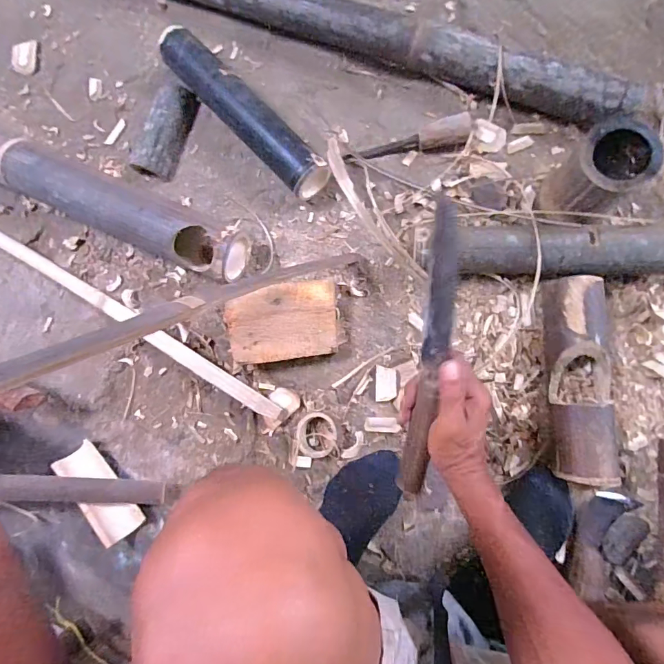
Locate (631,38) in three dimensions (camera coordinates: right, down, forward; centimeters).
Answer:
(47.7, -46.8, 67.3)

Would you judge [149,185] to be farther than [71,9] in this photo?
No

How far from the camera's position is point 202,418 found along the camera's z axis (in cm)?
69.9

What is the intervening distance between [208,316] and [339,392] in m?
0.249

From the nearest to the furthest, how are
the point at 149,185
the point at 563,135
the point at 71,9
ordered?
the point at 563,135 < the point at 149,185 < the point at 71,9

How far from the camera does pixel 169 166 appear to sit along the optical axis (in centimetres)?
72.5

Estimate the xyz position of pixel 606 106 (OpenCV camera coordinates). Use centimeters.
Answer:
(38.3, -31.5, 59.0)

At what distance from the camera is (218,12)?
730mm

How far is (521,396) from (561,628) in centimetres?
32.7

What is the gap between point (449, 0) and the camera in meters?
0.719

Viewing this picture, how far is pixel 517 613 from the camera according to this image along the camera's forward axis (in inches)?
14.10

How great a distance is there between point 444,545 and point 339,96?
2.391 ft

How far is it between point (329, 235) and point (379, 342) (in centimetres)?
19.4

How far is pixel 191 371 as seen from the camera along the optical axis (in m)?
0.704

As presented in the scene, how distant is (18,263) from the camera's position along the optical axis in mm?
757

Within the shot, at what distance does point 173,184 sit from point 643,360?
2.574ft

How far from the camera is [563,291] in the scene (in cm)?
58.8

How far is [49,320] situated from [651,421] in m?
0.948

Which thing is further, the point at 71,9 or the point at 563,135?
the point at 71,9

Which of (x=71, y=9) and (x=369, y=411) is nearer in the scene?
(x=369, y=411)

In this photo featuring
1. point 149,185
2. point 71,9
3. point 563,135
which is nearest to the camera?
point 563,135

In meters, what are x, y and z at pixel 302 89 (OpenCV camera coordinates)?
(-0.051, -0.410, 0.715)

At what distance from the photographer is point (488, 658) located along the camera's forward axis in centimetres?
44.2
